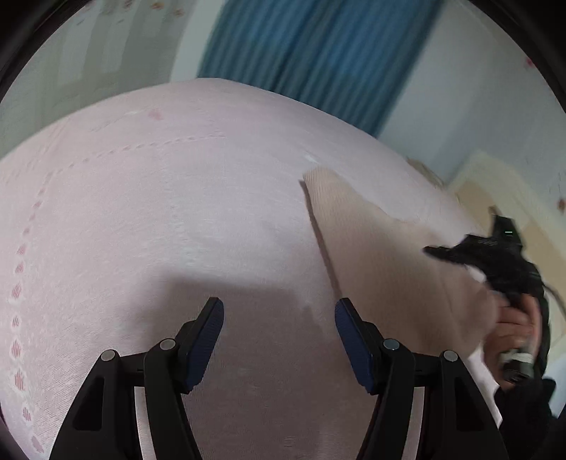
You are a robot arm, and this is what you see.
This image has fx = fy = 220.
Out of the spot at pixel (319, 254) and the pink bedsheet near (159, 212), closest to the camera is the pink bedsheet near (159, 212).
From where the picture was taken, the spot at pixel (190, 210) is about 221mm away.
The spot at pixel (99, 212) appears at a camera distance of 171mm.
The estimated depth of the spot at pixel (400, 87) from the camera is 1445mm.
